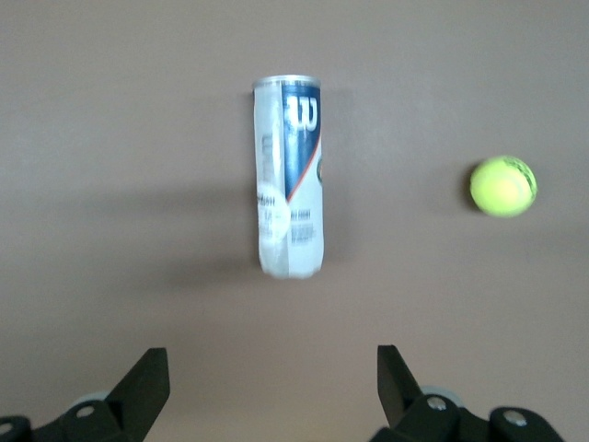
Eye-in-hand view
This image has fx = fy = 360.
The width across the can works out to 7 cm.
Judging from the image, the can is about 21 cm long.
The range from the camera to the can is 35 cm.
